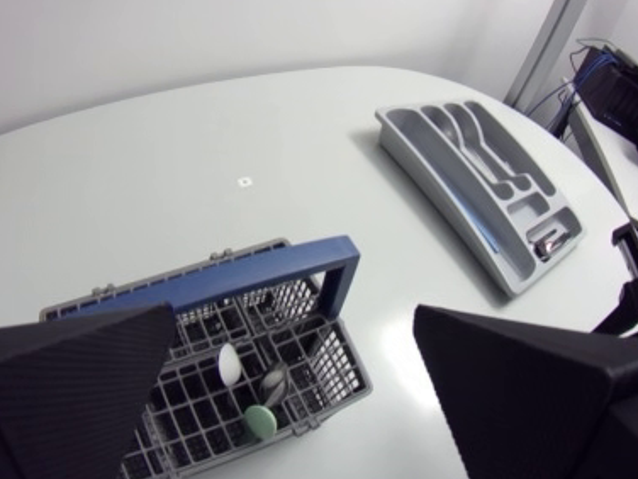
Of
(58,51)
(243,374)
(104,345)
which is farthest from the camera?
(58,51)

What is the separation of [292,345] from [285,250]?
107mm

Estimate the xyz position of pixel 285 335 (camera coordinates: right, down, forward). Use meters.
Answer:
(-0.024, 0.072, 0.281)

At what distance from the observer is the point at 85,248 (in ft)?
1.320

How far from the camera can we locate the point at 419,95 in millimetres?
783

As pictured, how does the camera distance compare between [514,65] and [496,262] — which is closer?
[496,262]

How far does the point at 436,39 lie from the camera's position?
892 mm

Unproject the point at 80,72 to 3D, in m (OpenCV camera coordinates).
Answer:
(-0.392, -0.274, 0.503)

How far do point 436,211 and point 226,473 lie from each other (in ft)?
1.492

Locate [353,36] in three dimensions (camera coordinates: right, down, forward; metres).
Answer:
(0.082, -0.442, 0.758)

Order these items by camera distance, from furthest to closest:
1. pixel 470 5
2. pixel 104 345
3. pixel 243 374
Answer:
1. pixel 470 5
2. pixel 243 374
3. pixel 104 345

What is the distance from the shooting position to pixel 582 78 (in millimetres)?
1069

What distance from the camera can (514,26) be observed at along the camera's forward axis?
3.255ft

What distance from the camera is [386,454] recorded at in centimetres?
34.4

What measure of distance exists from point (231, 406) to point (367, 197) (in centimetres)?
37.7

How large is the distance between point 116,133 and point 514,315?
2.136 ft

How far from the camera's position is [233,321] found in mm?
280

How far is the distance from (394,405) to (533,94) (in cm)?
85.6

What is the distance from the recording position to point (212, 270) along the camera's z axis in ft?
0.601

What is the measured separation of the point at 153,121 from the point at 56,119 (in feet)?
0.595

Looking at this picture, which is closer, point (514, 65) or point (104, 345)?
point (104, 345)

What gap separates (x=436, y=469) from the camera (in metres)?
0.340

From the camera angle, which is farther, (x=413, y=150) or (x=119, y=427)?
(x=413, y=150)
